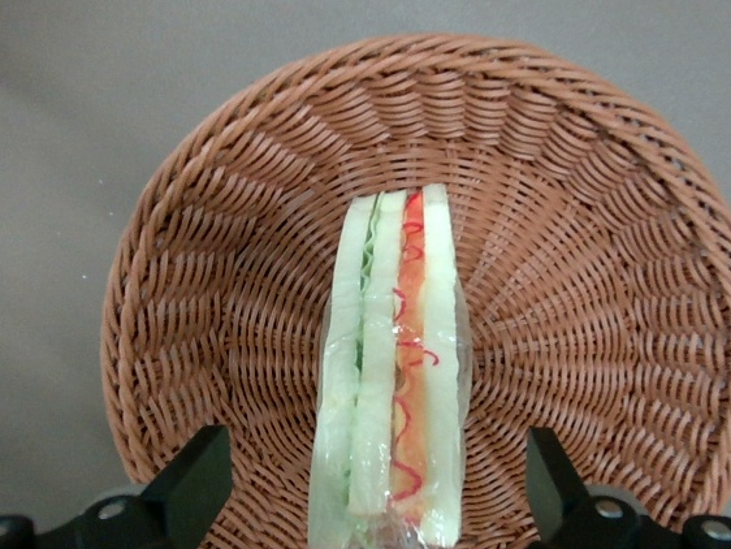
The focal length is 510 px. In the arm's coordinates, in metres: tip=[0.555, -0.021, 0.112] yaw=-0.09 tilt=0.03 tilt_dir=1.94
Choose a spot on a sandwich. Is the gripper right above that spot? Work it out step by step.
Sandwich: at (394, 384)
Where the gripper would land: (382, 435)
Error right in the picture: about 0.004 m
Error up in the picture: about 0.012 m
Picture right, in the arm's axes = (cos(yaw), sin(yaw)) = (cos(-0.09), sin(-0.09)) = (0.996, -0.090)
Picture up, in the arm's axes = (-sin(yaw), cos(yaw)) = (0.090, 0.996)
Move = error right * picture right + error up * picture up = 0.004 * (0.996, -0.090) + 0.012 * (0.090, 0.996) = (0.005, 0.012) m
New position = tip + move = (0.555, -0.021) + (0.005, 0.012) = (0.560, -0.009) m
Distance to move = sqrt(0.005^2 + 0.012^2) = 0.013 m
Lined up (within 0.02 m)? 0.013 < 0.02, so yes
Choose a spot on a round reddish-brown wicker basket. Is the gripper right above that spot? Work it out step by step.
Round reddish-brown wicker basket: at (611, 254)
Where the gripper would land: (382, 435)
Error right in the picture: about 0.109 m
Error up in the picture: about 0.048 m
Picture right, in the arm's axes = (cos(yaw), sin(yaw)) = (cos(-0.09), sin(-0.09)) = (0.996, -0.090)
Picture up, in the arm's axes = (-sin(yaw), cos(yaw)) = (0.090, 0.996)
Move = error right * picture right + error up * picture up = 0.109 * (0.996, -0.090) + 0.048 * (0.090, 0.996) = (0.113, 0.038) m
New position = tip + move = (0.555, -0.021) + (0.113, 0.038) = (0.668, 0.017) m
Distance to move = sqrt(0.113^2 + 0.038^2) = 0.119 m
Lined up (within 0.02 m)? 0.119 >= 0.02, so no
